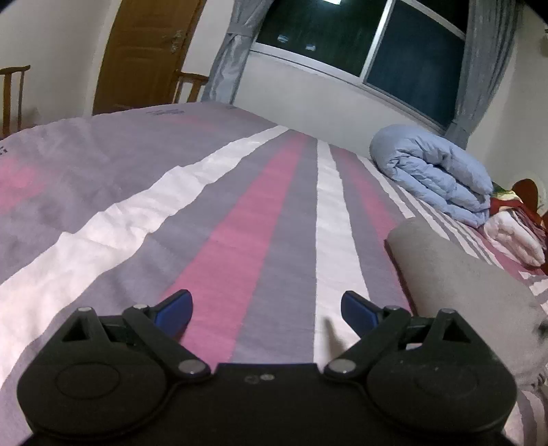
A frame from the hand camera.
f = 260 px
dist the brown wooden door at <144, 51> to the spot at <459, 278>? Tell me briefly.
Best guess: 211.5 cm.
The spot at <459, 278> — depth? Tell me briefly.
Its depth is about 19.0 cm.
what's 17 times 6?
102
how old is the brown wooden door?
can't tell from the photo
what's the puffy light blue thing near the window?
a folded blanket or comforter
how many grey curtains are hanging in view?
There are two grey curtains.
